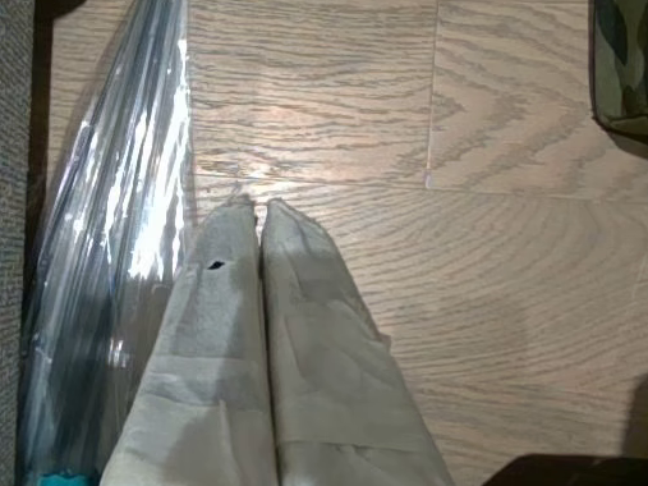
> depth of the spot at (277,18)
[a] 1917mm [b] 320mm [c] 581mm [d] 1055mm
[c]
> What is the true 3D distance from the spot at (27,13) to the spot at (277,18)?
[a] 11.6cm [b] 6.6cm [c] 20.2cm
[c]
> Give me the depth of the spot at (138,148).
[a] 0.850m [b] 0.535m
[b]
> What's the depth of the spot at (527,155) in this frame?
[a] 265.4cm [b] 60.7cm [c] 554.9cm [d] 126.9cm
[b]
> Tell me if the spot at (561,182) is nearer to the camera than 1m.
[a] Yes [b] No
[a]
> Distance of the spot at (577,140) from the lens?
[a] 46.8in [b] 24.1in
[b]
